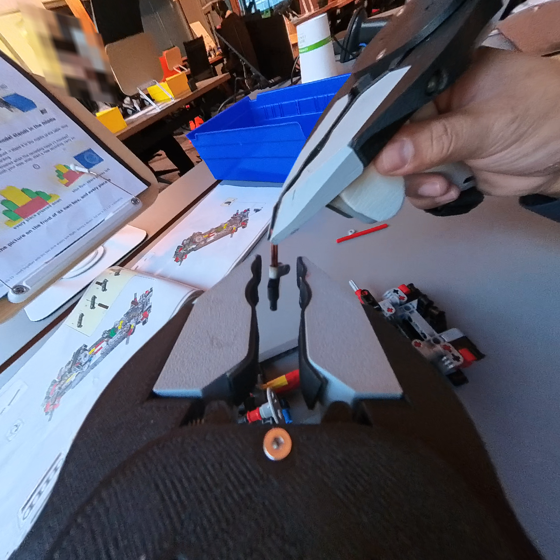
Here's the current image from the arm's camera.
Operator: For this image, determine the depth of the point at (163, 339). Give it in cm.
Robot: 7.9 cm
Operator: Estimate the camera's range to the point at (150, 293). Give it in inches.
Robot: 11.4 in
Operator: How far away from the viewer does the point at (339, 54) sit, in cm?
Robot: 71.0 cm
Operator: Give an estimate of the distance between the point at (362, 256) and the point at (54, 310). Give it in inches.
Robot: 18.6 in
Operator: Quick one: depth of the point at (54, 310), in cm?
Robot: 37.4 cm
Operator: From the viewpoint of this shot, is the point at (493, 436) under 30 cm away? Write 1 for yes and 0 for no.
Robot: 1
